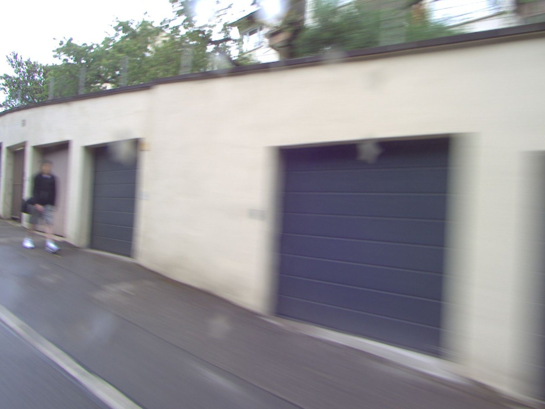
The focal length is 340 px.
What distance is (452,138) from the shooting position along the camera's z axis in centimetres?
342

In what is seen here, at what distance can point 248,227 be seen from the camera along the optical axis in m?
4.76

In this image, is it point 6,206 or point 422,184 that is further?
point 6,206

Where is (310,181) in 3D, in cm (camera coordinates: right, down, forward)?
(51, -29, 445)

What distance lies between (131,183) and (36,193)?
196 cm

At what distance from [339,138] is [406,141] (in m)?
0.77

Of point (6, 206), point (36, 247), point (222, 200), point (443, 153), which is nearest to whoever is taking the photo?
point (443, 153)

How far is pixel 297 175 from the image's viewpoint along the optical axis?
4562mm

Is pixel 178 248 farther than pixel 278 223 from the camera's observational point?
Yes

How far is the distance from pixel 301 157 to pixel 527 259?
2741 mm

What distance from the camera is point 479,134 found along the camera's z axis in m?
3.21

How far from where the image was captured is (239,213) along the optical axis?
4.87m

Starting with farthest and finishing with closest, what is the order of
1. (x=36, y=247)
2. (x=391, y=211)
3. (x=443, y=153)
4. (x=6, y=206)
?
1. (x=6, y=206)
2. (x=36, y=247)
3. (x=391, y=211)
4. (x=443, y=153)

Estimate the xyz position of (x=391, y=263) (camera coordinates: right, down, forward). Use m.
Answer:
(1.36, 0.65, 3.76)

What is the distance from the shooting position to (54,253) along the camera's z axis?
22.9 feet

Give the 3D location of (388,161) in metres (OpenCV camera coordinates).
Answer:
(1.35, -0.48, 3.85)

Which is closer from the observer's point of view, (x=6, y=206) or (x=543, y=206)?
(x=543, y=206)

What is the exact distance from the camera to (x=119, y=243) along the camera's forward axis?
23.5 ft

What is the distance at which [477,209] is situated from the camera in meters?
3.19

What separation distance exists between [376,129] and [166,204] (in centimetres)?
369

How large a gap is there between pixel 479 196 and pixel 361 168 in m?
1.31

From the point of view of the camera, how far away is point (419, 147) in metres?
3.64

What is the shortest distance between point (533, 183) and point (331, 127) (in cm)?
213
